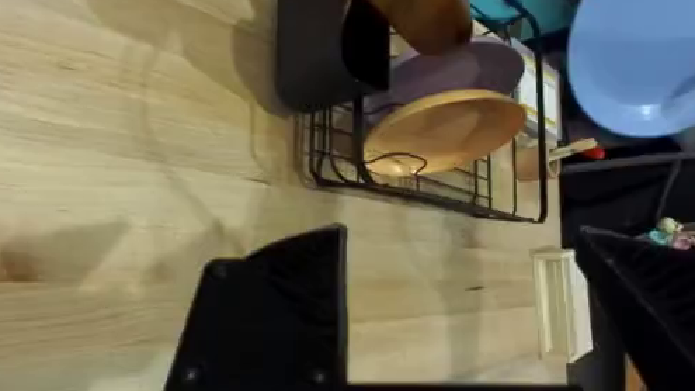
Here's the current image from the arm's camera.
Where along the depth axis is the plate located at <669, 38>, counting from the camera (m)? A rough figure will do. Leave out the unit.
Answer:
0.39
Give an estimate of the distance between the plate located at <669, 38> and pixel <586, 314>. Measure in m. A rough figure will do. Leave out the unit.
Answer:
0.67
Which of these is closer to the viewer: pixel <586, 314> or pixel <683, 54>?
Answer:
pixel <683, 54>
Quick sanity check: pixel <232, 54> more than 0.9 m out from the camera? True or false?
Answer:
False.
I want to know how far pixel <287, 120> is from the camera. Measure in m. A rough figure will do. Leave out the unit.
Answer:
0.50
